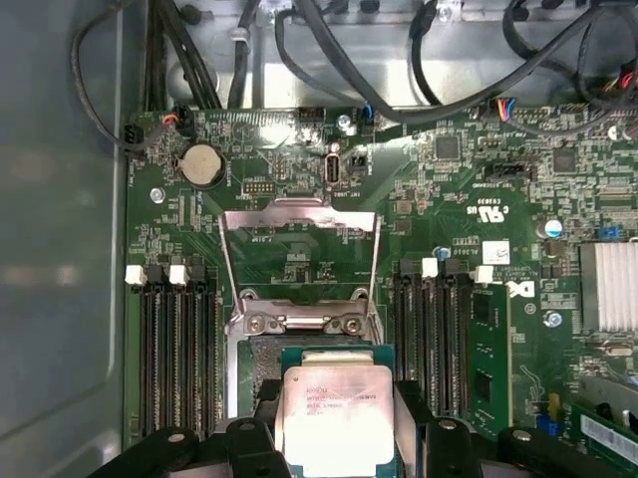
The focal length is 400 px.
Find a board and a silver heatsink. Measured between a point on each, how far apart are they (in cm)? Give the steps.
Board: pixel (466, 188), depth ≈ 19.6 cm
Silver heatsink: pixel (608, 263), depth ≈ 18.2 cm
Gap across the image ≈ 7.1 cm
Depth gap = 19.6 - 18.2 = 1.4 cm
Total distance = √(gap across the image² + depth gap²) = √(7.1² + 1.4²) = 7.2 cm
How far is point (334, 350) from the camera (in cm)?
16.1
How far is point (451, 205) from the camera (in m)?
0.195
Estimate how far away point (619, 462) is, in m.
0.141
